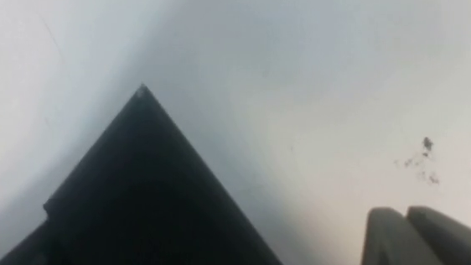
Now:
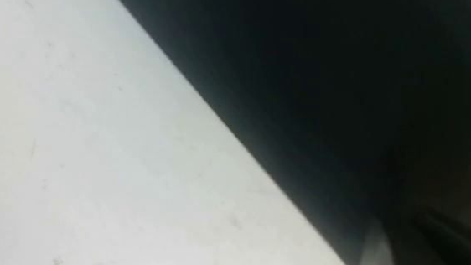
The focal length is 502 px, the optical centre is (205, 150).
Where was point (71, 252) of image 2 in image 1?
out of view
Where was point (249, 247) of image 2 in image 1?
out of view
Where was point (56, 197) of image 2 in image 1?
out of view
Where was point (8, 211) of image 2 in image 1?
out of view
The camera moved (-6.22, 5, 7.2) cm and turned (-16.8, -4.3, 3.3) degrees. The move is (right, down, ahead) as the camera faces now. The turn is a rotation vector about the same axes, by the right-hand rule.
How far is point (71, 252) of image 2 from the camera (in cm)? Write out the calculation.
Match in image 1: out of view, so can't triangulate
Estimated depth: about 21.5 cm
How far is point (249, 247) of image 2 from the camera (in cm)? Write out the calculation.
Match in image 1: out of view, so can't triangulate
Estimated depth: about 18.6 cm
